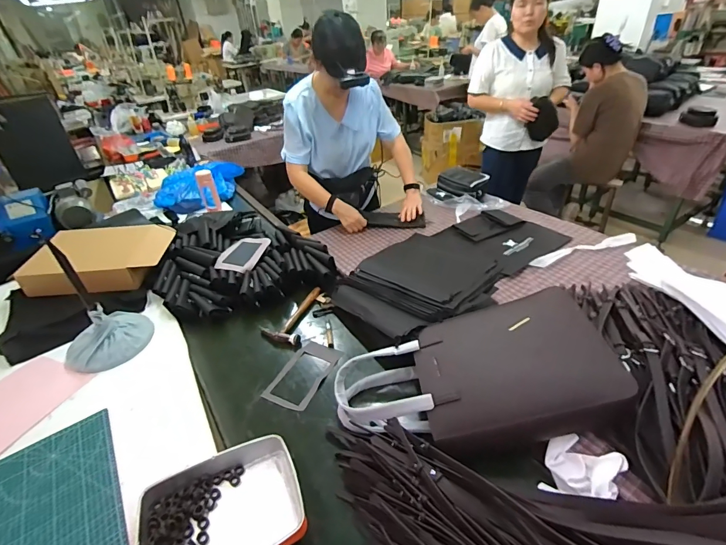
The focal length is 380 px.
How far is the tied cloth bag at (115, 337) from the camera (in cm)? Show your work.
Edges: (72, 341), (150, 341)
True size ~ 21.7 cm
Size in the image = 150 - 72 = 78 px
Depth = focal length * true size / size in the image = 380 * 21.7 / 78 = 105.7 cm
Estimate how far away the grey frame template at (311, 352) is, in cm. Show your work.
Edges: (324, 345), (280, 406)
True size ~ 19.4 cm
Size in the image = sqrt((324 - 280)**2 + (406 - 345)**2) = 75 px
Depth = focal length * true size / size in the image = 380 * 19.4 / 75 = 98.3 cm
